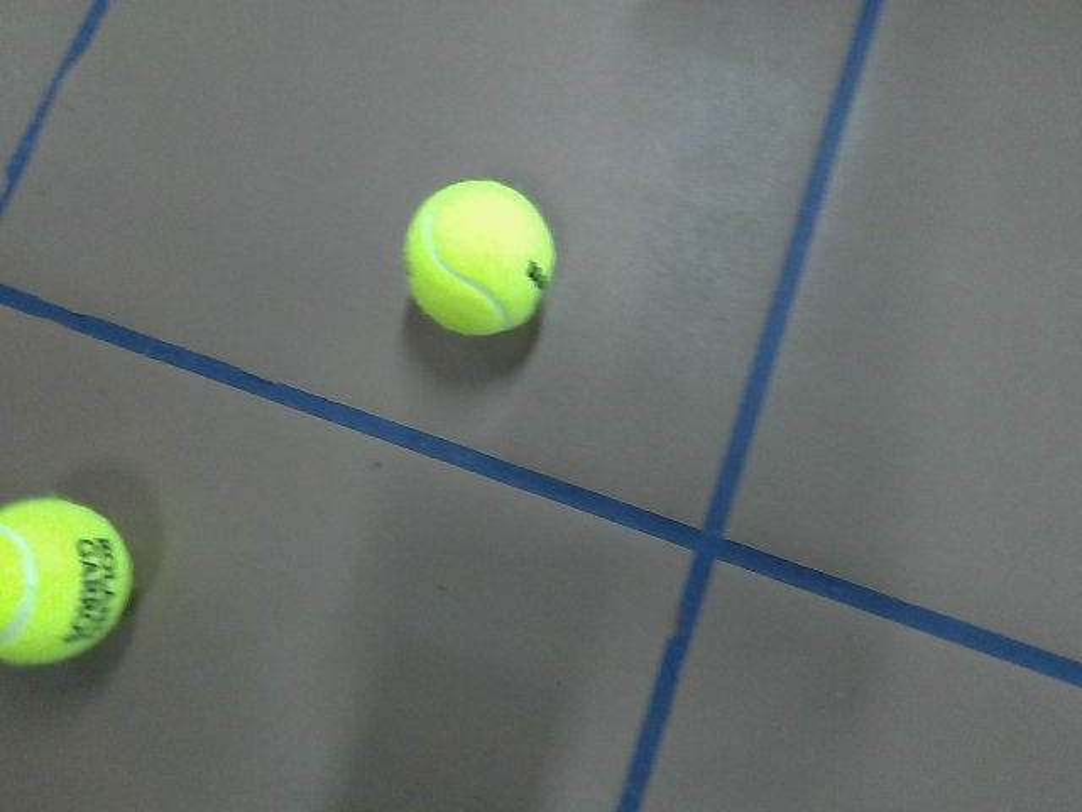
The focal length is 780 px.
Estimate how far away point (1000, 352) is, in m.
0.37
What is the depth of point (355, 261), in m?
0.39
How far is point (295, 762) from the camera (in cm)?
34.8
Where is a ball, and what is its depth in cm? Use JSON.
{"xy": [479, 241], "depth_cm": 32.2}
